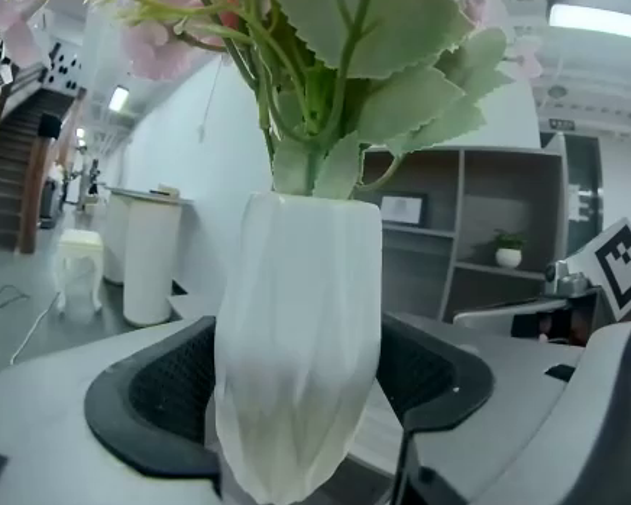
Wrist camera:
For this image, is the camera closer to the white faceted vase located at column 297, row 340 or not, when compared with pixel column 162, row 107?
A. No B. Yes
B.
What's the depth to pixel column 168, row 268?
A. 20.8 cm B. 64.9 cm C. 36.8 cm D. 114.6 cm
D.
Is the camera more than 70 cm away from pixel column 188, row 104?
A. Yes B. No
A.
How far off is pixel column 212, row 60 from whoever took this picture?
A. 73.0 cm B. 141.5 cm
B.
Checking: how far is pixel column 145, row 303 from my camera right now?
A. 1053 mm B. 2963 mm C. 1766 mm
A.
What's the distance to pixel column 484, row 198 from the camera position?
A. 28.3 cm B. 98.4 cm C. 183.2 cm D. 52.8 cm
D.
